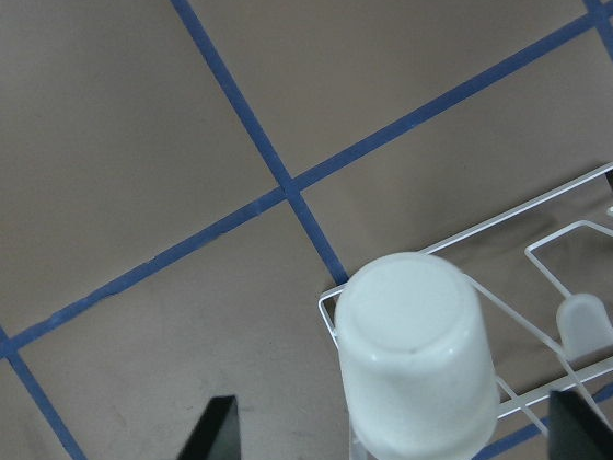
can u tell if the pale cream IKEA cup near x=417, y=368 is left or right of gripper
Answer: right
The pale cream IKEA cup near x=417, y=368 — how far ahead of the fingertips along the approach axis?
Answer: 0.036 metres
